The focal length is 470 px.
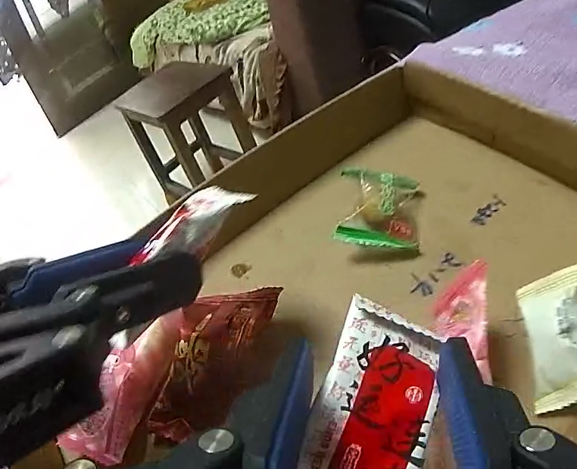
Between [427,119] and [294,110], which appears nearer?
[427,119]

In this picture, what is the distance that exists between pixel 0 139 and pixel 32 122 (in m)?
0.41

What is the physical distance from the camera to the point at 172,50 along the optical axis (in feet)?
6.60

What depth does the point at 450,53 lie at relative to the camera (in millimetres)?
331

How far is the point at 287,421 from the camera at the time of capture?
8.4 centimetres

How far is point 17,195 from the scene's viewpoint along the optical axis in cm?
237.7

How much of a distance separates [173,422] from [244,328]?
0.05 m

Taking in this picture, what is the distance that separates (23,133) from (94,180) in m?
1.45

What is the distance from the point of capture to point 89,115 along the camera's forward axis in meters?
2.81

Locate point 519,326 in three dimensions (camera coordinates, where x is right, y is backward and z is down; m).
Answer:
(0.093, -0.170, 0.038)

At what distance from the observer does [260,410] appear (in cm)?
8.8

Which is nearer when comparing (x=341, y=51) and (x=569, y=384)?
(x=569, y=384)

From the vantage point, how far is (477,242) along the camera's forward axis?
0.21 metres

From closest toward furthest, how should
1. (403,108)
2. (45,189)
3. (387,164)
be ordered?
1. (387,164)
2. (403,108)
3. (45,189)

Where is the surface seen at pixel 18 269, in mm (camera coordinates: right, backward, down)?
(-100, -150, 13)

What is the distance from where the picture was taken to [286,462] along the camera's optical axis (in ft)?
0.26

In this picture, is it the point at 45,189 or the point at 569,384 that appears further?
the point at 45,189

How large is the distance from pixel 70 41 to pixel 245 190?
292.5 cm

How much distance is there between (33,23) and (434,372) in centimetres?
306.6

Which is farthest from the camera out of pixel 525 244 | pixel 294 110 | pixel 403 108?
pixel 294 110

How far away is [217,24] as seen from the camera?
163.5cm

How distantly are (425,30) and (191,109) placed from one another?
0.65 meters

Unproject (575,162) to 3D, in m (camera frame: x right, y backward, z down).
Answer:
(0.143, -0.201, -0.037)
